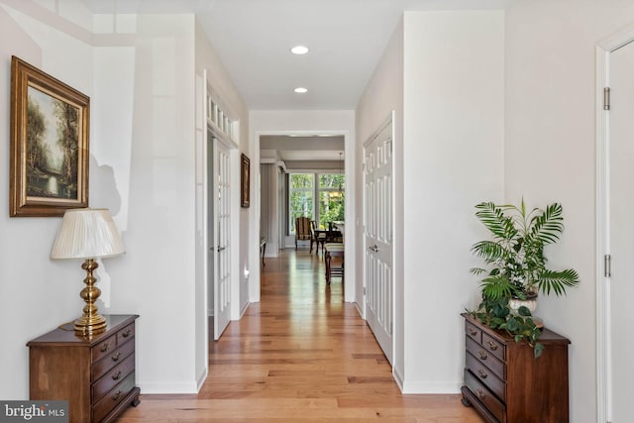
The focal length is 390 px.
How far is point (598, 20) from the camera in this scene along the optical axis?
1871 millimetres

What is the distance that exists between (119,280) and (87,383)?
2.61 feet

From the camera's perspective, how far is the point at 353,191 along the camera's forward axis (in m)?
5.30

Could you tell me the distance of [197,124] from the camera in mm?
2750

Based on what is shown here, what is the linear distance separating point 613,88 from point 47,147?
2893mm

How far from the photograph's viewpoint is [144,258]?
2.71 metres

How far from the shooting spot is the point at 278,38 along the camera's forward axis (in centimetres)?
316

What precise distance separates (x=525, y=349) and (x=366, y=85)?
10.1 feet

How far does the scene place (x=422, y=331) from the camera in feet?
8.91

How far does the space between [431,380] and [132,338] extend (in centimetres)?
203

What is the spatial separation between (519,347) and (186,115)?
2465mm

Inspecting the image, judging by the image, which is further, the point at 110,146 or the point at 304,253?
the point at 304,253

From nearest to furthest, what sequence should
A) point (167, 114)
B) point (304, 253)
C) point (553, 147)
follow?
point (553, 147)
point (167, 114)
point (304, 253)

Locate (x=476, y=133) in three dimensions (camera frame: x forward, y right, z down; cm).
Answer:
(272, 110, -54)

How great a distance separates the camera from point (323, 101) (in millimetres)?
4891

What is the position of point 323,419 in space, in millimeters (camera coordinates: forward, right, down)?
(2383, 39, 1256)

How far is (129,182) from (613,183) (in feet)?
9.13

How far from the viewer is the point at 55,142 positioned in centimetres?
229

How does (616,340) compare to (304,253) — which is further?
(304,253)

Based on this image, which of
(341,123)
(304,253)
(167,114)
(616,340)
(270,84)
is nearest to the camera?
(616,340)

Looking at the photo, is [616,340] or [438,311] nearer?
[616,340]

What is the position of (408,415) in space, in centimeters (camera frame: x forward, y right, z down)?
(244, 57, 126)

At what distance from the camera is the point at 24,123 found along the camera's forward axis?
2.00 meters
